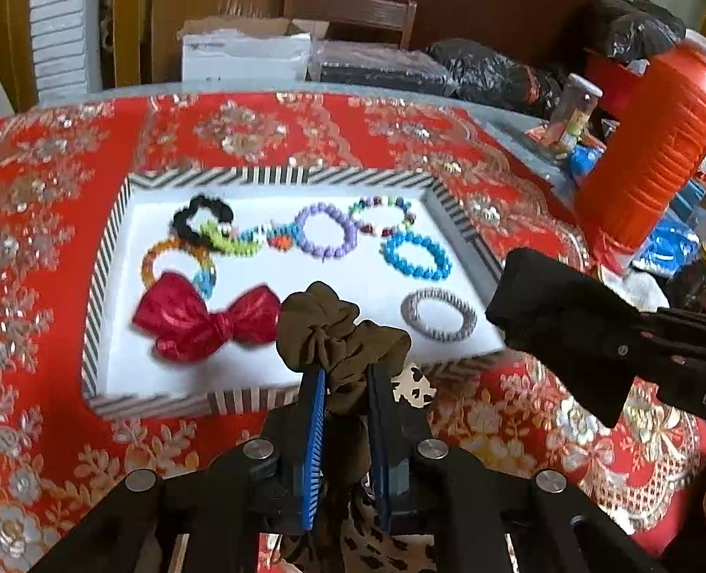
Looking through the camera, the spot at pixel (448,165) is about 51.5 centimetres away.
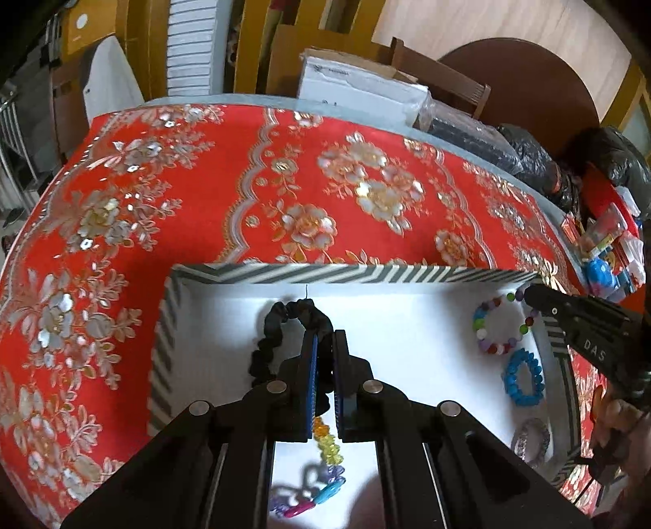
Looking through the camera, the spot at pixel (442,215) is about 25.7 centimetres away.
